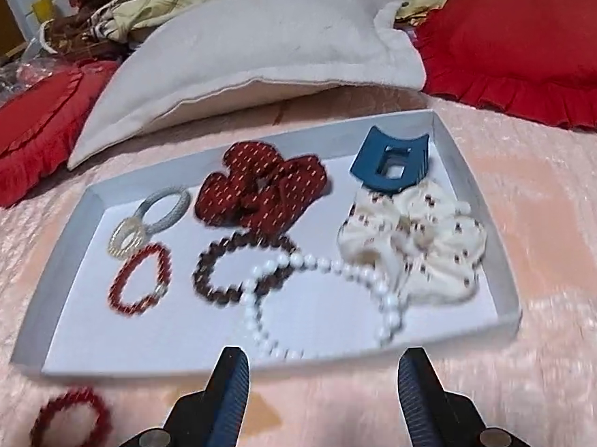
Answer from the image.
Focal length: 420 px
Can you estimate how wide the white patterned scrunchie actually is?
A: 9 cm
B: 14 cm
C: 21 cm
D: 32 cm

A: 9 cm

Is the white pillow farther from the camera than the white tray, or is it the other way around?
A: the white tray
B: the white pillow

B: the white pillow

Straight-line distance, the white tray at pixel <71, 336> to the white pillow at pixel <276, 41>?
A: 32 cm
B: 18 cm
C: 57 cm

A: 32 cm

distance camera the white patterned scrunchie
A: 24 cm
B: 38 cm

A: 24 cm

